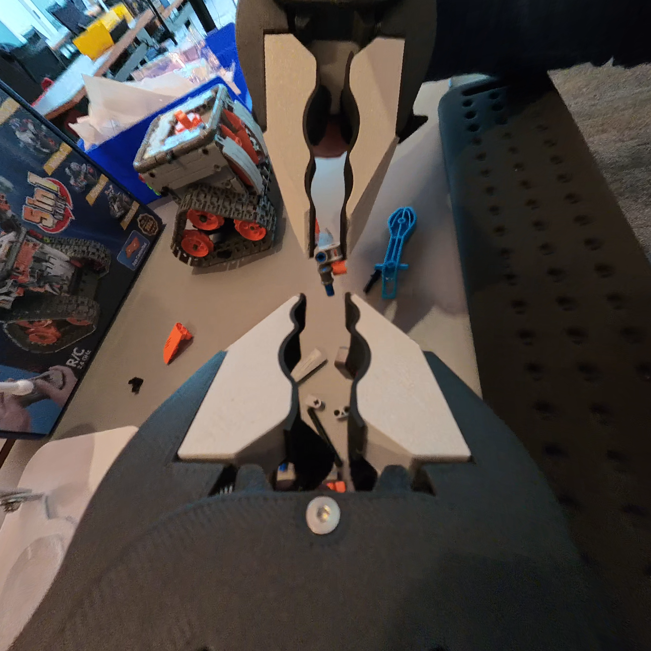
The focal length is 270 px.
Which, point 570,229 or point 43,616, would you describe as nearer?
point 43,616

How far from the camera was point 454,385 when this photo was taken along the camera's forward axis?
8.1 centimetres

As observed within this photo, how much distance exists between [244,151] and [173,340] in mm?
206

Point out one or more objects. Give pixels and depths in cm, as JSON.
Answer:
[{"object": "grey table", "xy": [225, 303], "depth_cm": 30.5}]

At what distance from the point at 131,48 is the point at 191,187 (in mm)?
2806

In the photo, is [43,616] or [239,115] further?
[239,115]

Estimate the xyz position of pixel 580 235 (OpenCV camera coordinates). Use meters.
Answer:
(0.171, -0.060, 0.183)

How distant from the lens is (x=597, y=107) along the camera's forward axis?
3.874 ft

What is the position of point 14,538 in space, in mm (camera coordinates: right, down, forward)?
(-288, 198, 253)

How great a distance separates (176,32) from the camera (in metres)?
2.24

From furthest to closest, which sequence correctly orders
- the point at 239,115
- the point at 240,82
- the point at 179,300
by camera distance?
the point at 240,82, the point at 179,300, the point at 239,115

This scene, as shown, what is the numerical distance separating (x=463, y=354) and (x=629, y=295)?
0.308ft

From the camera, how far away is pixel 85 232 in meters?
0.34

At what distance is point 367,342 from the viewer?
9.8cm

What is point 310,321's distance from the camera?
0.25 metres

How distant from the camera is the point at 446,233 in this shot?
0.801 feet

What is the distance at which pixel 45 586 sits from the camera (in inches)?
8.46

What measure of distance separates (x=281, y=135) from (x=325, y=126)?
5.3 cm
